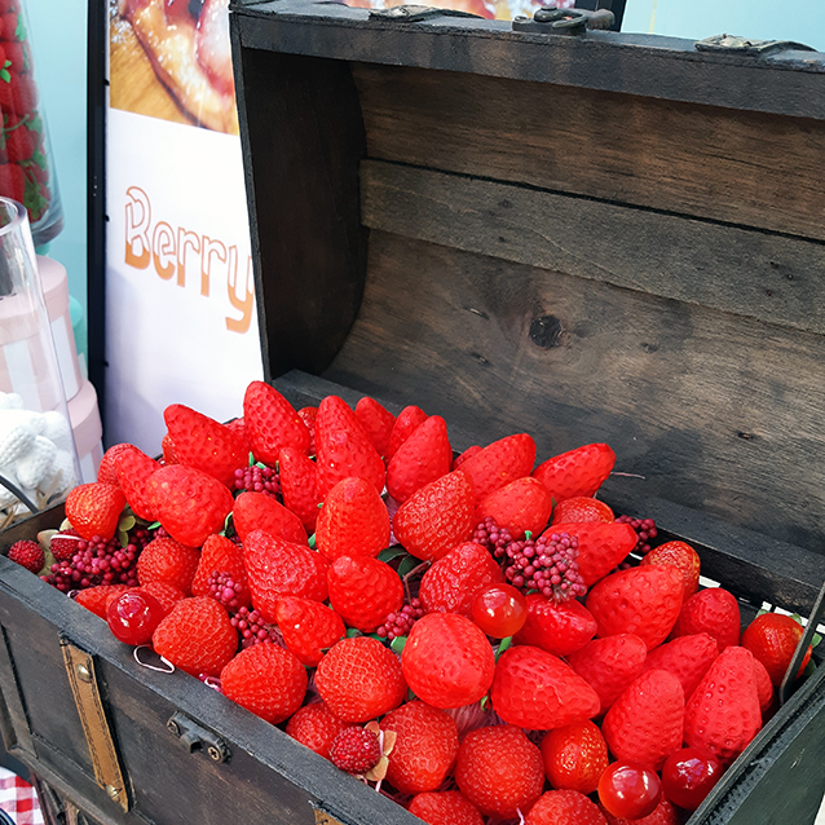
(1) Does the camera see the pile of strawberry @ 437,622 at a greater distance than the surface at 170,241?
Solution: no
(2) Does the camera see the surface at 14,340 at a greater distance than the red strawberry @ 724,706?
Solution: yes
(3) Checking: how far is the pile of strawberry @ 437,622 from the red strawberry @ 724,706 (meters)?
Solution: approx. 0.129 m
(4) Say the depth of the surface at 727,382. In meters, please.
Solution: approx. 0.621 m
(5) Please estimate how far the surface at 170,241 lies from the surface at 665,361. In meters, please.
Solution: approx. 0.508 m
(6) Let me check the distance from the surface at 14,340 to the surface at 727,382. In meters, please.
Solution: approx. 0.490 m
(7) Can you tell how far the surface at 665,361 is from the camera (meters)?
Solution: approx. 0.638 m
